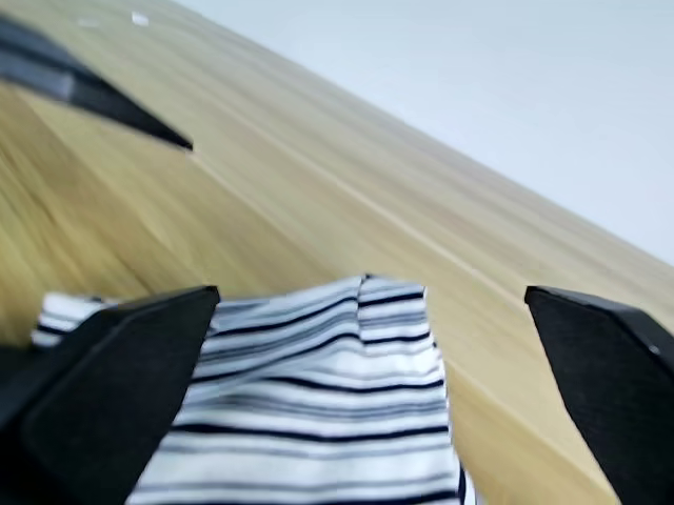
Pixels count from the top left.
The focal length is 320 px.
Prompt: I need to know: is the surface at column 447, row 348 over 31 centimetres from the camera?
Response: No

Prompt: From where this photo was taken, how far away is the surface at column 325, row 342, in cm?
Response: Depth: 18.2 centimetres.

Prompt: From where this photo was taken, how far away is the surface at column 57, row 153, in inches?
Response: Somewhere near 9.6 inches.

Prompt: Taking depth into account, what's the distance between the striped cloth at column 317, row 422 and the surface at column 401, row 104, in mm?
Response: roughly 614 millimetres

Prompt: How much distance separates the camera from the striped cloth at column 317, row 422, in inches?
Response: The depth is 5.7 inches.

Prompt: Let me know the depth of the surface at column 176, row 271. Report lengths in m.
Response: 0.193 metres, roughly.

